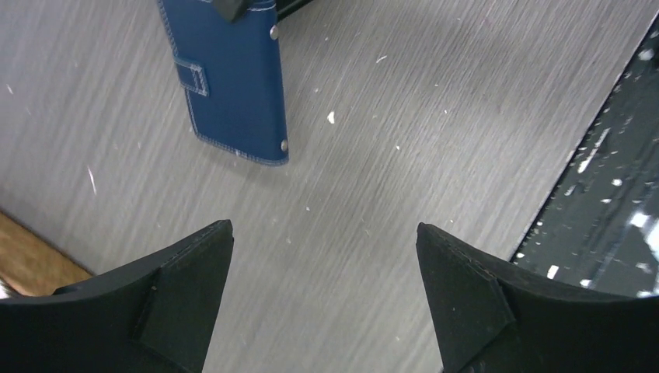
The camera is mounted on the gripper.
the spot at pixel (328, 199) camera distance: 30 centimetres
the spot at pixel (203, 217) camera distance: 31 centimetres
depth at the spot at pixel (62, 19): 32 centimetres
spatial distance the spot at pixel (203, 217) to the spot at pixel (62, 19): 24 centimetres
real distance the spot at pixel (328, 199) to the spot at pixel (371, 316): 11 centimetres
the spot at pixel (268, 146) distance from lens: 22 centimetres
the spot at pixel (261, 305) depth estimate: 31 centimetres
